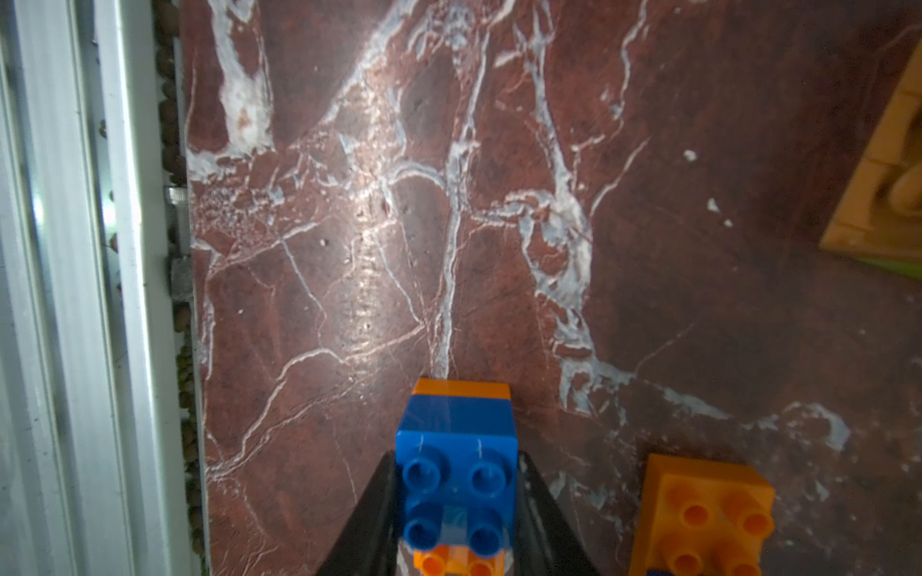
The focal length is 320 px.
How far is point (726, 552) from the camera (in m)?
0.098
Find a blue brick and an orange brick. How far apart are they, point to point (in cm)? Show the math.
Blue brick: pixel (455, 438), depth ≈ 8.4 cm
Orange brick: pixel (464, 389), depth ≈ 10.6 cm
Difference in the image plane ≈ 0.6 cm
Depth difference = 10.6 - 8.4 = 2.2 cm
Total distance = √(difference in the image plane² + depth difference²) = √(0.6² + 2.2²) = 2.3 cm
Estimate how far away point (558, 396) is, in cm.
10.9
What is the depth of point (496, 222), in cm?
10.2
